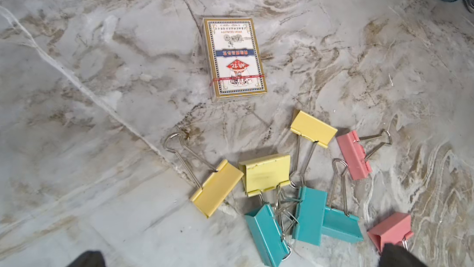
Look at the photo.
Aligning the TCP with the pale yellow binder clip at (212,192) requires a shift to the left.
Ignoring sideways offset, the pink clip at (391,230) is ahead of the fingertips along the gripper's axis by 0.16 m.
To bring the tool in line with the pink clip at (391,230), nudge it right.
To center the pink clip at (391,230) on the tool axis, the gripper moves 0.16 m right and 0.18 m down.
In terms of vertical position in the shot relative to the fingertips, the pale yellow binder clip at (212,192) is further up.
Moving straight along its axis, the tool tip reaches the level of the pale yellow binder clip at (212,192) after 0.15 m.
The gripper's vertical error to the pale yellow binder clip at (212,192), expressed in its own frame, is 0.11 m down.
